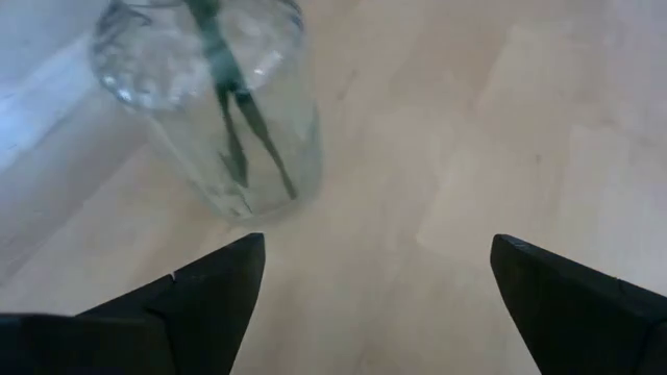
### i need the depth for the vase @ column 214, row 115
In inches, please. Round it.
Roughly 4 inches.

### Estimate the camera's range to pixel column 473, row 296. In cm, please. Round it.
Roughly 14 centimeters.

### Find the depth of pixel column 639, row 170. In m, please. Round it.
Close to 0.16 meters.

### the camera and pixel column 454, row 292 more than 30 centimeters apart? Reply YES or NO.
NO.

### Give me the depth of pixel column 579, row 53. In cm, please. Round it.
Depth: 20 centimeters.

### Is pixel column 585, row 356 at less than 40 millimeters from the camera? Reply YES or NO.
NO.

